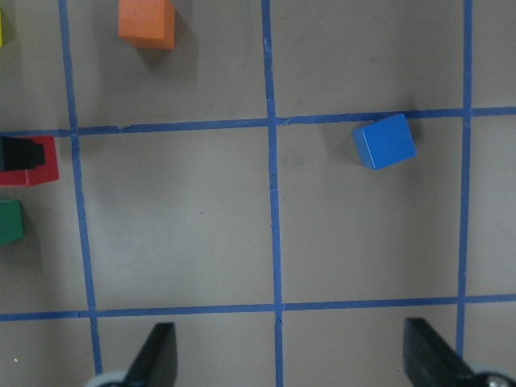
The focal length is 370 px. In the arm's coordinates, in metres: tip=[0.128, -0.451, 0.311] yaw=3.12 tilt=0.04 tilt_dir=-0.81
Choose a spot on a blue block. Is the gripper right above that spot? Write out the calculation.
Blue block: at (384, 143)
Where the gripper would land: (276, 222)
Gap right in the picture ≈ 0.120 m
Gap up in the picture ≈ 0.094 m
Picture right, in the arm's axes = (cos(yaw), sin(yaw)) = (cos(3.12), sin(3.12)) = (-1.000, 0.022)
Picture up, in the arm's axes = (-sin(yaw), cos(yaw)) = (-0.022, -1.000)
Move = gap right × picture right + gap up × picture up = 0.120 × (-1.000, 0.022) + 0.094 × (-0.022, -1.000) = (-0.122, -0.091) m
Goal = tip + move = (0.128, -0.451) + (-0.122, -0.091) = (0.006, -0.542) m
Length of the move = √((-0.122)² + (-0.091)²) = 0.152 m
Lined up (within 0.02 m)? 0.152 ≥ 0.02, so no
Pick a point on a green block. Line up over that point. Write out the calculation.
Green block: at (11, 226)
Where the gripper would land: (276, 222)
Gap right in the picture ≈ -0.326 m
Gap up in the picture ≈ 0.004 m
Picture right, in the arm's axes = (cos(yaw), sin(yaw)) = (cos(3.12), sin(3.12)) = (-1.000, 0.022)
Picture up, in the arm's axes = (-sin(yaw), cos(yaw)) = (-0.022, -1.000)
Move = gap right × picture right + gap up × picture up = -0.326 × (-1.000, 0.022) + 0.004 × (-0.022, -1.000) = (0.326, -0.011) m
Goal = tip + move = (0.128, -0.451) + (0.326, -0.011) = (0.454, -0.462) m
Length of the move = √(0.326² + (-0.011)²) = 0.326 m
Lined up before moving (within 0.02 m)? 0.326 ≥ 0.02, so no
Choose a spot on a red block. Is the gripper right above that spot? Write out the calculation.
Red block: at (47, 172)
Where the gripper would land: (276, 222)
Gap right in the picture ≈ -0.245 m
Gap up in the picture ≈ 0.069 m
Picture right, in the arm's axes = (cos(yaw), sin(yaw)) = (cos(3.12), sin(3.12)) = (-1.000, 0.022)
Picture up, in the arm's axes = (-sin(yaw), cos(yaw)) = (-0.022, -1.000)
Move = gap right × picture right + gap up × picture up = -0.245 × (-1.000, 0.022) + 0.069 × (-0.022, -1.000) = (0.243, -0.074) m
Goal = tip + move = (0.128, -0.451) + (0.243, -0.074) = (0.371, -0.525) m
Length of the move = √(0.243² + (-0.074)²) = 0.254 m
Lined up (within 0.02 m)? 0.254 ≥ 0.02, so no
